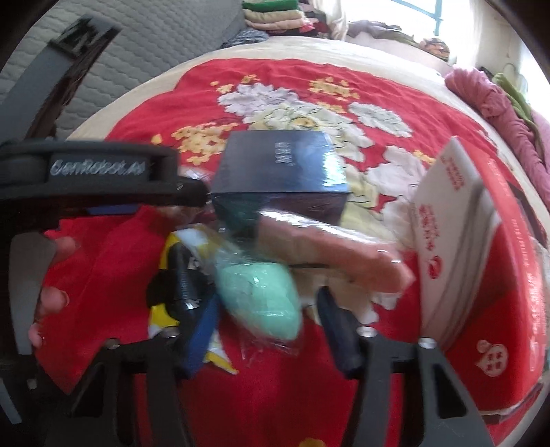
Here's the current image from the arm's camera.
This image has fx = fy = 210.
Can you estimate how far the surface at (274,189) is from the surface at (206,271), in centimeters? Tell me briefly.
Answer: The surface at (206,271) and the surface at (274,189) are 6.3 centimeters apart.
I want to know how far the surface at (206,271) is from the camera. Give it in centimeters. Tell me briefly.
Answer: The surface at (206,271) is at a depth of 12.3 centimeters.
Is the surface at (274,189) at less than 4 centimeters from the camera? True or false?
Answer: false
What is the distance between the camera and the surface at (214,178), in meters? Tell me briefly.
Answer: The surface at (214,178) sits 0.111 meters from the camera.
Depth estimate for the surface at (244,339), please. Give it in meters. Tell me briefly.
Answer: The depth of the surface at (244,339) is 0.116 meters.
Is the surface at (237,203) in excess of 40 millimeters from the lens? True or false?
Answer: true
